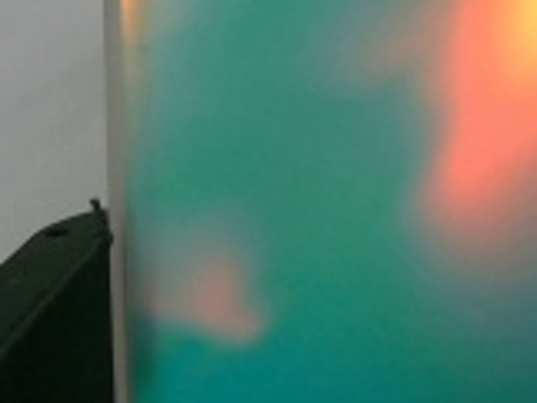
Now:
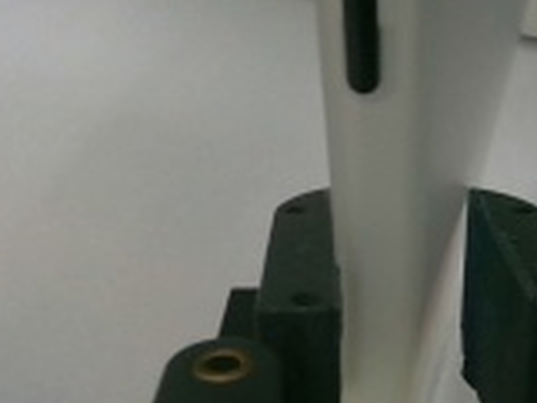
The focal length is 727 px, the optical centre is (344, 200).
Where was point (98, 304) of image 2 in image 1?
hidden
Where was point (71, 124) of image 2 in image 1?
hidden
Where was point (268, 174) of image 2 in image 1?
hidden
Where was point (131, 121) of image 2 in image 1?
hidden
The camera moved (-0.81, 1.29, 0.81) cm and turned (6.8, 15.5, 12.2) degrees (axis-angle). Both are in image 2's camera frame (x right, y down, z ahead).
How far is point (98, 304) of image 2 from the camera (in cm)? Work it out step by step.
Same point in image 1: hidden, so can't triangulate
Depth by eye ≈ 19.8 cm
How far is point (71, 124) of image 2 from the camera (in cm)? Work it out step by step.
Same point in image 1: hidden, so can't triangulate
Depth by eye ≈ 24.6 cm
